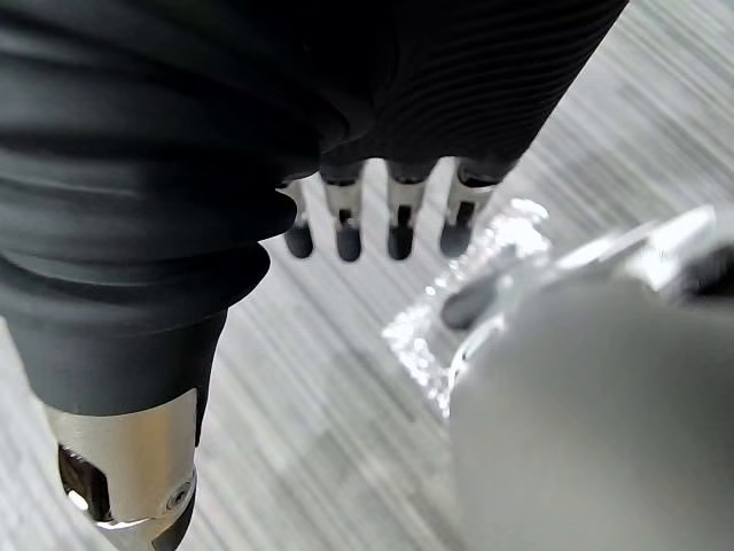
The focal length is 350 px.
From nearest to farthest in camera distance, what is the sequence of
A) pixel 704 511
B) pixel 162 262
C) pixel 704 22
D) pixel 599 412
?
pixel 162 262 → pixel 704 511 → pixel 599 412 → pixel 704 22

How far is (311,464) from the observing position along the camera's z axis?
0.606 m

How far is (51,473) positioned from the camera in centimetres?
74.8

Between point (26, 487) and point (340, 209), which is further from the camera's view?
point (26, 487)

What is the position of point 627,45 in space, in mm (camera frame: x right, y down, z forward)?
(408, -365, 520)

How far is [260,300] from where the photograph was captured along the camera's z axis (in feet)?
2.065

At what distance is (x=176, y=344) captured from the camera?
65mm

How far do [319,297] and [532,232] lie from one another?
35.7cm

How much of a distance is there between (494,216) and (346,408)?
39.6cm

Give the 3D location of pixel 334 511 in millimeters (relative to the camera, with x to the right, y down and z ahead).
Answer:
(-40, 382, 595)

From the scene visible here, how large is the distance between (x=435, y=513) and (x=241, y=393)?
38.5 cm

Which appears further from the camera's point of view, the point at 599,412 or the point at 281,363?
the point at 281,363

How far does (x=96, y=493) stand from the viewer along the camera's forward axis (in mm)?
109

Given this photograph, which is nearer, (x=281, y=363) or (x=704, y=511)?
(x=704, y=511)

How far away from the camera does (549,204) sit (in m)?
0.534

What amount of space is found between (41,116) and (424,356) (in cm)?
56.3

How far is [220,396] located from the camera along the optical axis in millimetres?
648

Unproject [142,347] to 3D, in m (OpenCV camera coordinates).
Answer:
(-0.037, 0.010, 0.061)

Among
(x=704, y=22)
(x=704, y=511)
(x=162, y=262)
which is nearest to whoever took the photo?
(x=162, y=262)

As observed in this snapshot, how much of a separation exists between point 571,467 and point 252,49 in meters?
0.188

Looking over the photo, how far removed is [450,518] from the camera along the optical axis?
55.5cm

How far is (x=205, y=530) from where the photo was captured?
0.654 meters

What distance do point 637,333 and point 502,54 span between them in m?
0.162
